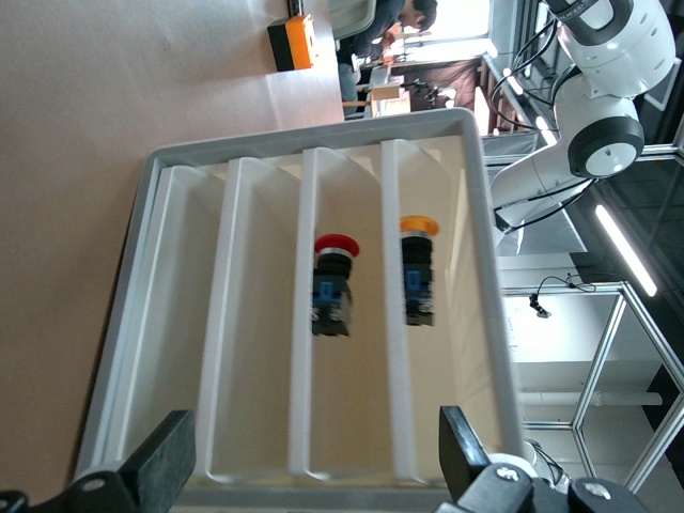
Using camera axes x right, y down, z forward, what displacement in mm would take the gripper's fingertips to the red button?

(2, -44, 153)

